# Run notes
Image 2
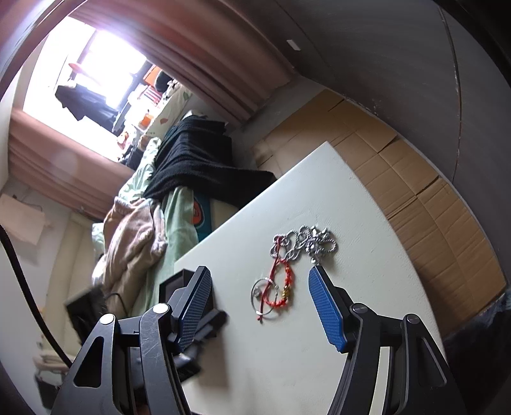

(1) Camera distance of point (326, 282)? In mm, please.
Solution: Roughly 94 mm.
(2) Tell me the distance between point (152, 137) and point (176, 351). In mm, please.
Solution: It's about 1805 mm.
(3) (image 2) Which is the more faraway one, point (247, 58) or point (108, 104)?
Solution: Farther: point (108, 104)
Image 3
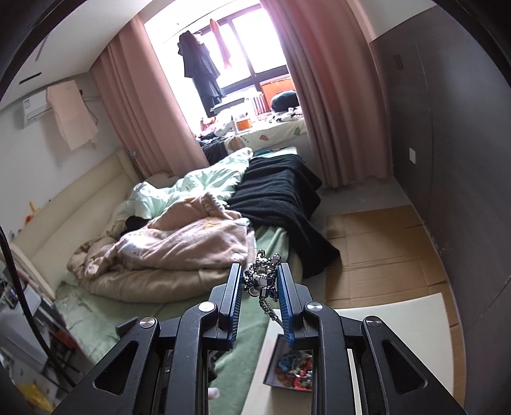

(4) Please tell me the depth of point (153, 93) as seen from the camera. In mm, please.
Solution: Close to 1339 mm.
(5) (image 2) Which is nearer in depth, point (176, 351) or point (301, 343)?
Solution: Point (176, 351) is closest.
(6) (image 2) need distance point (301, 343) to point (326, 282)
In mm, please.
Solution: 138 mm or so.
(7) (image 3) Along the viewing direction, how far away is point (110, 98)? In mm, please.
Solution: Roughly 1386 mm from the viewpoint.
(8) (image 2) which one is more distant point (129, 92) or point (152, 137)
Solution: Farther: point (129, 92)
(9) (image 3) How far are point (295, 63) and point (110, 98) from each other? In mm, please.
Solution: 1941 mm
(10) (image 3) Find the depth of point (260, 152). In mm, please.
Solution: Maybe 1549 mm.
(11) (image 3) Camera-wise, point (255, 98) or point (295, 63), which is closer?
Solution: Looks like point (295, 63).
